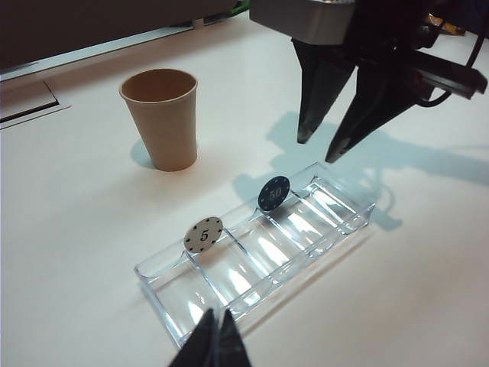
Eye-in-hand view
How should I move, left or right, to get my gripper in line with the dark blue chip?
(A) left (B) right
=> (B) right
how much to nudge the hand left or right for the tan paper cup
(A) left: 7cm (B) right: 7cm
=> (A) left: 7cm
